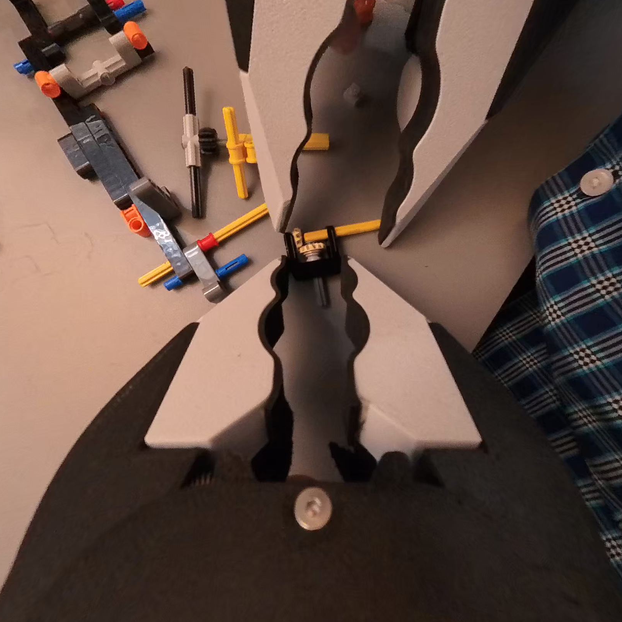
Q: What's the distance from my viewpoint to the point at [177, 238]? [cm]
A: roughly 15 cm
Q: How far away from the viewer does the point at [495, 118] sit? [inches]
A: roughly 6 in
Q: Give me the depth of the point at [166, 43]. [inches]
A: roughly 6 in
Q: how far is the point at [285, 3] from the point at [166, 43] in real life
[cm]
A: roughly 12 cm
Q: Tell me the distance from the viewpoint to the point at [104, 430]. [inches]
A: roughly 3 in
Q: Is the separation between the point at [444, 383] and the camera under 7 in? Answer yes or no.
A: yes
